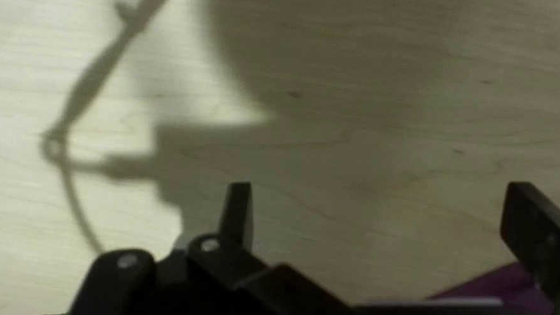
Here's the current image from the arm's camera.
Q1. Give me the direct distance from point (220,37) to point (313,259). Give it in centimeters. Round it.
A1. Roughly 13 centimeters.

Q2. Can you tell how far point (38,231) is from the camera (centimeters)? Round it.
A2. Roughly 26 centimeters.

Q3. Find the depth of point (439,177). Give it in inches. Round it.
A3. Roughly 9 inches.

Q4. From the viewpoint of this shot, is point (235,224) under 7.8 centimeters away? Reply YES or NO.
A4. NO.

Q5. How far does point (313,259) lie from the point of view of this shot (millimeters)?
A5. Roughly 262 millimeters.

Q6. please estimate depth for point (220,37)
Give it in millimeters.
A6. Roughly 220 millimeters.

